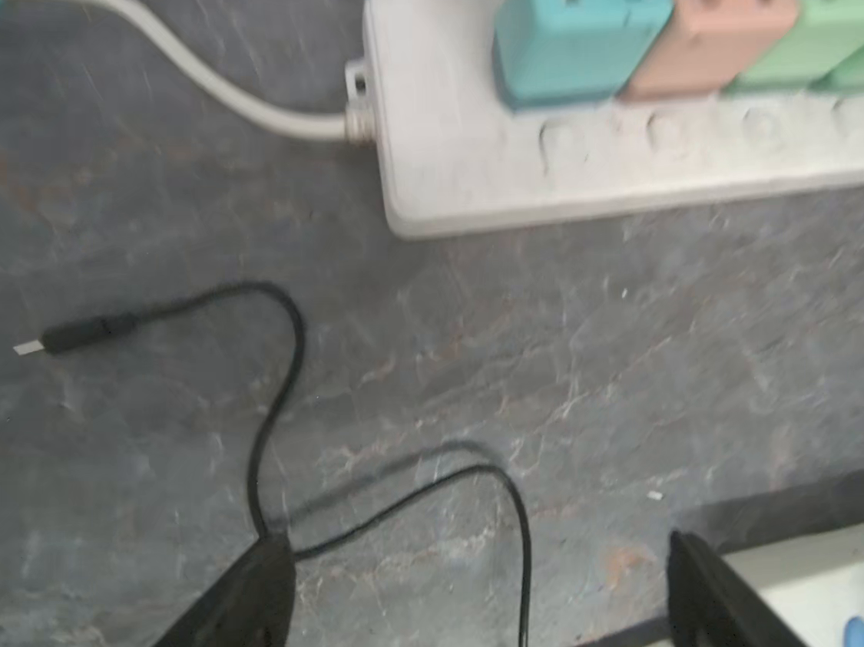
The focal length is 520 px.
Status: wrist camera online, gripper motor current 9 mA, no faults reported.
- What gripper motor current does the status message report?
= The status message reports a gripper motor current of 9 mA.
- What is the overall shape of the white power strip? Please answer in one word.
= Rectangular
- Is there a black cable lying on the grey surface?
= Yes, a black cable is lying on the grey surface.
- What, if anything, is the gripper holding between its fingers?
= The gripper does not appear to be holding anything.
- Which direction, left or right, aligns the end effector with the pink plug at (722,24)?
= right
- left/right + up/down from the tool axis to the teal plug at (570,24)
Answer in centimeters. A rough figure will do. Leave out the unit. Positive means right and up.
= [+2, +8]
